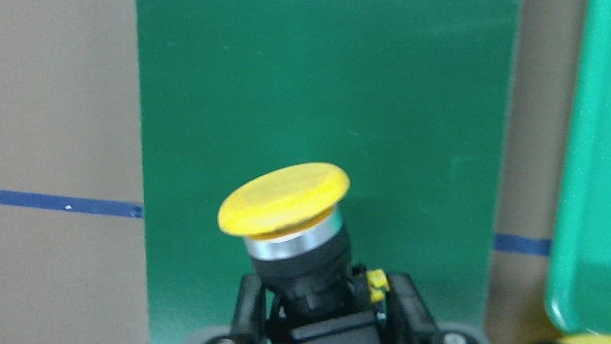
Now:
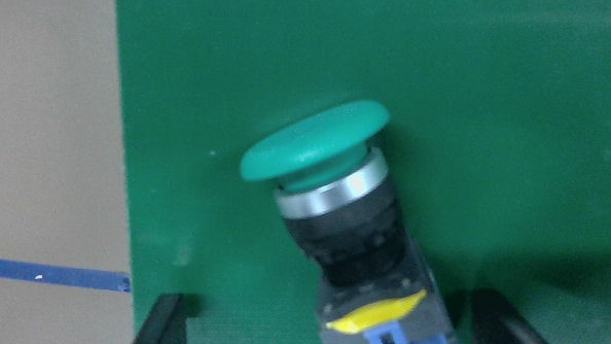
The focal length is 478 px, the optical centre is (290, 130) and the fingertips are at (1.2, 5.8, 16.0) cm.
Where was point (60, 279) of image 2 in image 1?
[85, 209]
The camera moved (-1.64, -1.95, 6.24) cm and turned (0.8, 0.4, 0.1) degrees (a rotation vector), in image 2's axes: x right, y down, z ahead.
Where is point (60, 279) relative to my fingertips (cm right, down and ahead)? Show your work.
In image 1: (85, 209)
Lens distortion: small
Corrected for the turn = (85, 209) rotated by (-0.8, -0.4, -0.1) degrees = (81, 216)
Parallax in y = 216 − 279 = -63 px
Pixels from centre = 216 − 130 = 86 px
Depth = (focal length × move down − pixels from centre × move ahead) / parallax = (478 × (-1.95) − 86 × 6.24) / (-63) = (-932.1 − 536.64) / (-63) = -1468.74 / (-63) = 23.3 cm
Right of the camera = (x − centre x) × depth / focal length = (60 − 290) × 23.3 / 478 = -11.2 cm
Down from the camera = (y − centre y) × depth / focal length = (279 − 130) × 23.3 / 478 = 7.3 cm
Offset = (right, down, depth) − fingertips = (-11.2, 7.3, 23.3) − (1.2, 5.8, 16.0) = (-12.4, 1.5, 7.3) cm
Between the fingers? no
